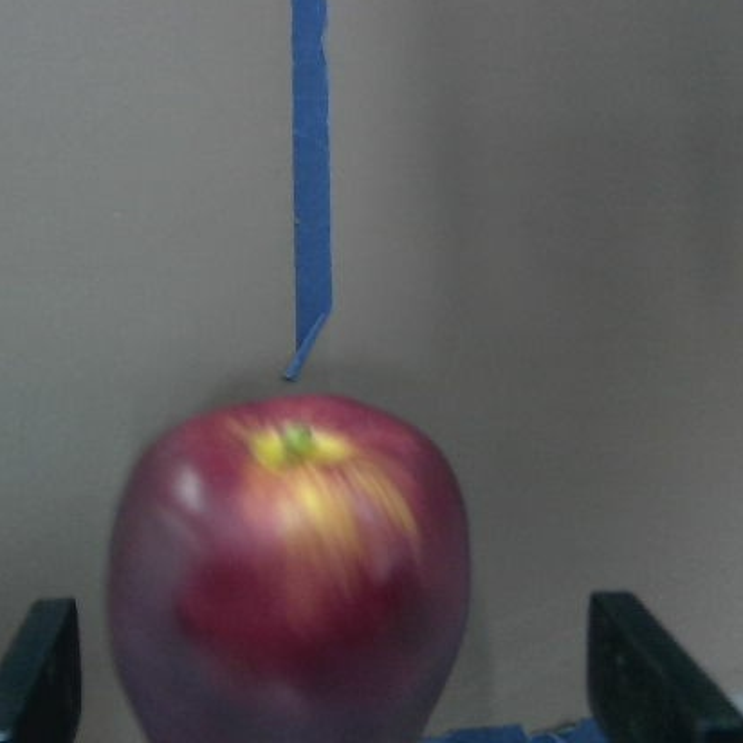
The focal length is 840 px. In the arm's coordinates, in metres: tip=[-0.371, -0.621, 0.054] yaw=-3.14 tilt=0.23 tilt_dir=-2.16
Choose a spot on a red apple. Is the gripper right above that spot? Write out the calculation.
Red apple: at (291, 558)
Going straight down, the gripper lands at: (308, 586)
Error right in the picture ~ -0.003 m
Error up in the picture ~ 0.006 m
Picture right, in the arm's axes = (cos(yaw), sin(yaw)) = (cos(-3.14), sin(-3.14)) = (-1.000, -0.002)
Picture up, in the arm's axes = (-sin(yaw), cos(yaw)) = (0.002, -1.000)
Move = error right * picture right + error up * picture up = -0.003 * (-1.000, -0.002) + 0.006 * (0.002, -1.000) = (0.003, -0.006) m
Target = tip + move = (-0.371, -0.621) + (0.003, -0.006) = (-0.368, -0.627) m
Distance to move = sqrt(0.003**2 + (-0.006)**2) = 0.007 m
Lined up (within 0.02 m)? 0.007 < 0.02, so yes
